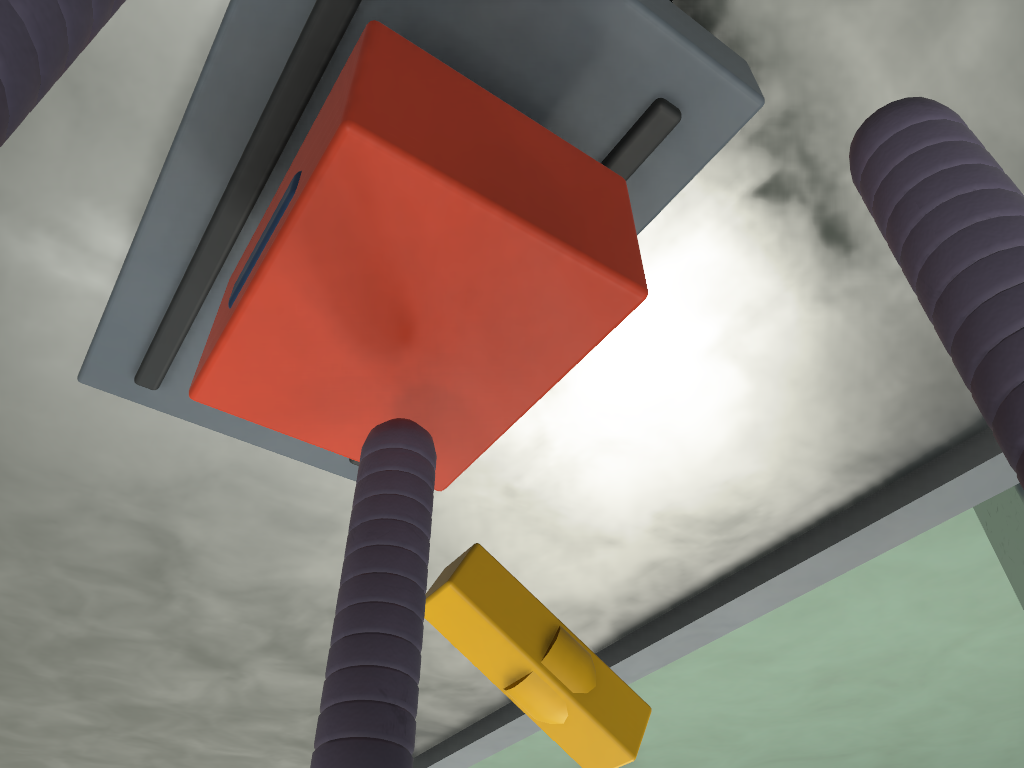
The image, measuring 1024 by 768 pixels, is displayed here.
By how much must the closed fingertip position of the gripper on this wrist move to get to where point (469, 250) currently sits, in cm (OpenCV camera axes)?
(-0.5, 0.6, 2.4)

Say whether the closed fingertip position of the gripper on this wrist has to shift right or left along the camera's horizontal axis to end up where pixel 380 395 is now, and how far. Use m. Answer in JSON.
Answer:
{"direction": "left", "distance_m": 0.029}

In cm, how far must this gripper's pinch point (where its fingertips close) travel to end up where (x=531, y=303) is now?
3.9

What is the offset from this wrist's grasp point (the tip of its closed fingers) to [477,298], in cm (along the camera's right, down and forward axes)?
(-0.4, 1.5, 3.4)

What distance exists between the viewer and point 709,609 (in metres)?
0.479

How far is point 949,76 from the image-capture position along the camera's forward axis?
0.246 metres

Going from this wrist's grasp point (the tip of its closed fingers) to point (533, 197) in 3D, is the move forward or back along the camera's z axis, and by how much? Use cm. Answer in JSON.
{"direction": "forward", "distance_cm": 2.8}

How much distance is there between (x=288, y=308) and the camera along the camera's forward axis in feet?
0.564

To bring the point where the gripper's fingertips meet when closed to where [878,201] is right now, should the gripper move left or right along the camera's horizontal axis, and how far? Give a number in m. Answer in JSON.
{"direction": "right", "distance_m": 0.057}

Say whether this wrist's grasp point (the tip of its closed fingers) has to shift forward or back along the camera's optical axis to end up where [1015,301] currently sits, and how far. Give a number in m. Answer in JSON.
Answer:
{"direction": "back", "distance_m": 0.049}

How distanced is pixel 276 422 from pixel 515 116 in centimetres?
9.6

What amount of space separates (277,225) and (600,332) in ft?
0.244

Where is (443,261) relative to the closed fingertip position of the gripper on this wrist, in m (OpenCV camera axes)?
(-0.011, 0.008, 0.026)

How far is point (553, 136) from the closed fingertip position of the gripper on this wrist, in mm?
61

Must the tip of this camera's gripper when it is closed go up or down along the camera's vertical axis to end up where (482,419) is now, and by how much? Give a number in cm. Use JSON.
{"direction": "down", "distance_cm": 4.2}

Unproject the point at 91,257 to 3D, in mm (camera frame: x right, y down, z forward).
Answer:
(-158, -47, 294)

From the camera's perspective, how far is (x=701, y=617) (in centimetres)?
48.2

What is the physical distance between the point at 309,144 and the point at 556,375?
0.077 metres

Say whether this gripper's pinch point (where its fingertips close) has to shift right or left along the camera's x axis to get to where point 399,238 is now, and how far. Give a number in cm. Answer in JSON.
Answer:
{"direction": "left", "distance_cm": 1.9}

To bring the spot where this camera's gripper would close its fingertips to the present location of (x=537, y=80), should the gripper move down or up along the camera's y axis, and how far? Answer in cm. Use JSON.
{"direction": "up", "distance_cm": 4.7}
